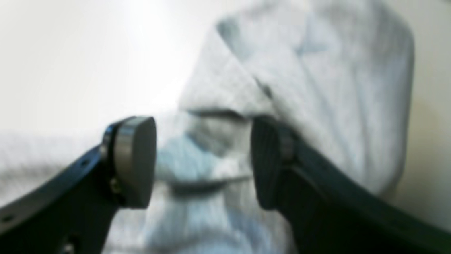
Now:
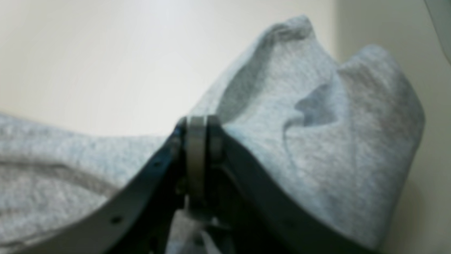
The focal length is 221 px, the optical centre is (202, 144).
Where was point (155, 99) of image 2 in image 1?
[150, 87]
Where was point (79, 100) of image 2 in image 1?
[85, 106]
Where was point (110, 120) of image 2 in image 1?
[114, 115]
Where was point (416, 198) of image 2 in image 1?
[432, 110]
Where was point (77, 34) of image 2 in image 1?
[72, 54]
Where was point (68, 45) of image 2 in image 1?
[66, 64]
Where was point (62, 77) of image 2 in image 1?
[66, 91]
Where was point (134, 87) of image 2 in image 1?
[130, 82]
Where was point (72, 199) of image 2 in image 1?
hidden
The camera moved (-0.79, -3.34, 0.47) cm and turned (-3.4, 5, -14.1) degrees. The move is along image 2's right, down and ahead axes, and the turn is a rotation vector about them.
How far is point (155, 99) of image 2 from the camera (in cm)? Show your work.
Same point in image 1: (150, 87)
Lens distortion: small
With the camera's turn undone = (150, 87) rotated by (3.4, -5, 14.1) degrees = (146, 58)
Parallax in y = 58 - 99 = -41 px
Pixels from centre = 58 - 144 = -86 px
Depth = (focal length * move down - pixels from centre * move ahead) / parallax = (221 * (-3.34) - (-86) * 0.47) / (-41) = (-738.14 - (-40.42)) / (-41) = -697.72 / (-41) = 17.0 cm
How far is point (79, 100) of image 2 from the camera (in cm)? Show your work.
Same point in image 1: (85, 106)
Lens distortion: small
With the camera's turn undone = (85, 106) rotated by (3.4, -5, 14.1) degrees = (73, 58)
Parallax in y = 58 - 100 = -42 px
Pixels from centre = 58 - 144 = -86 px
Depth = (focal length * move down - pixels from centre * move ahead) / parallax = (221 * (-3.34) - (-86) * 0.47) / (-42) = (-738.14 - (-40.42)) / (-42) = -697.72 / (-42) = 16.6 cm
